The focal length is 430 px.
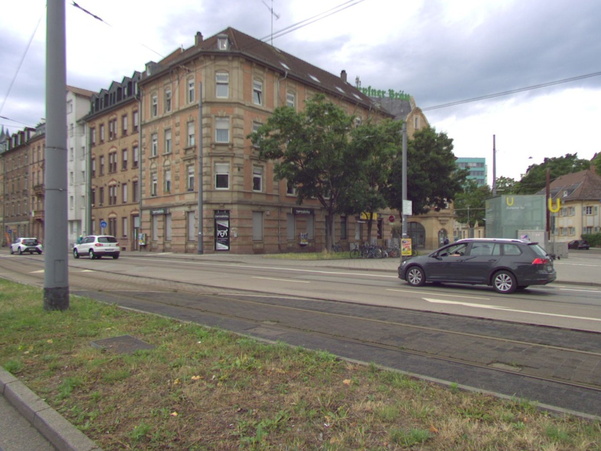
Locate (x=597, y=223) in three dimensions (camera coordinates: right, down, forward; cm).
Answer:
(4706, -35, 6579)

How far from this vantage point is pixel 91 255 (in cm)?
2964

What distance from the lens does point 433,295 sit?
37.0 feet

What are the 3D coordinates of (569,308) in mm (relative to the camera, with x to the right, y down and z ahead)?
(5686, 1705, 8784)

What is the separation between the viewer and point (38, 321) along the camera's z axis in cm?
696

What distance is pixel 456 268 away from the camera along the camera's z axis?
12.2m

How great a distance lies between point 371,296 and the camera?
10.6 metres

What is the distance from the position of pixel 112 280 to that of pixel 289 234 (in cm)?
2386

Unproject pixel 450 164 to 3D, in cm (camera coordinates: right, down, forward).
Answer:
(1319, -526, 3712)

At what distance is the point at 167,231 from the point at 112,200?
1068cm

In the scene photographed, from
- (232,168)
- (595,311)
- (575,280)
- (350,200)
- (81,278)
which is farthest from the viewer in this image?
(232,168)

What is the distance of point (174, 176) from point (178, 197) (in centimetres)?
190

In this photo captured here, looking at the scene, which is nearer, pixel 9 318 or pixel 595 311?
pixel 9 318

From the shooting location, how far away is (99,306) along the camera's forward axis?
8.86m

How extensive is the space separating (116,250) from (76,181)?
25.5 meters

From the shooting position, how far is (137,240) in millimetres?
42879

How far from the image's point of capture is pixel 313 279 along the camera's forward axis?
15.9 m

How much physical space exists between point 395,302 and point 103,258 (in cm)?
2511

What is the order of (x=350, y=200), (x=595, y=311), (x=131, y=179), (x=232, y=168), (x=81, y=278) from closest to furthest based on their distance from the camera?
1. (x=595, y=311)
2. (x=81, y=278)
3. (x=350, y=200)
4. (x=232, y=168)
5. (x=131, y=179)

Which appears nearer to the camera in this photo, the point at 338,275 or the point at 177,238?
the point at 338,275

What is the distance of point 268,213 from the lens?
118 feet

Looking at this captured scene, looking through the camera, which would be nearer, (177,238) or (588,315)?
(588,315)

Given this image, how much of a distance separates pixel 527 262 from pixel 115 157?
42.9 m
